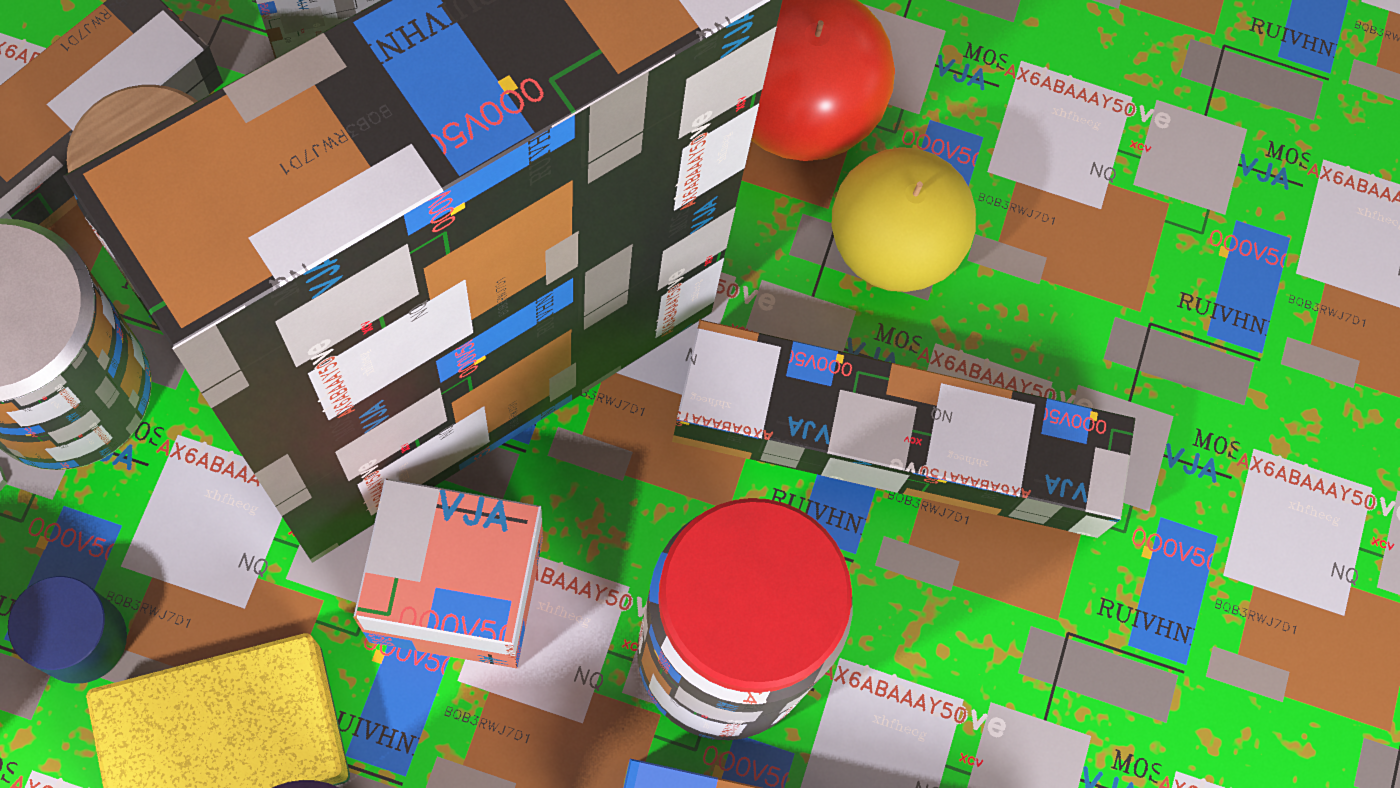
What's the camera's distance to the spot at pixel (785, 54)?
79.2 centimetres
Who's closer to the camera, the box at (435, 228) or the cylinder at (67, 630)?
The box
What depth does the camera see the spot at pixel (765, 489) at?
80.7 centimetres
the spot at pixel (375, 620) further than 34 centimetres from cam
True or false?
True
Which one is closer up, the spot at pixel (759, 189) or the spot at pixel (679, 20)?
The spot at pixel (679, 20)
